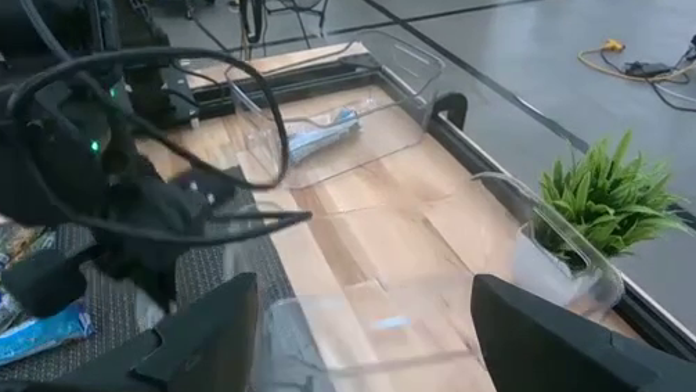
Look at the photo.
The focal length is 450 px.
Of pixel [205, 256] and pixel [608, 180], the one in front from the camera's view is pixel [608, 180].
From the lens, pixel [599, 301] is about 40 cm away.
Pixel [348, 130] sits 65 cm from the camera.
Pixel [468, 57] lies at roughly 296 cm from the camera.
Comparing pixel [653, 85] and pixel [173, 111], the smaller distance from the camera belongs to pixel [173, 111].
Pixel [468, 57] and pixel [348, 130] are 256 cm apart.
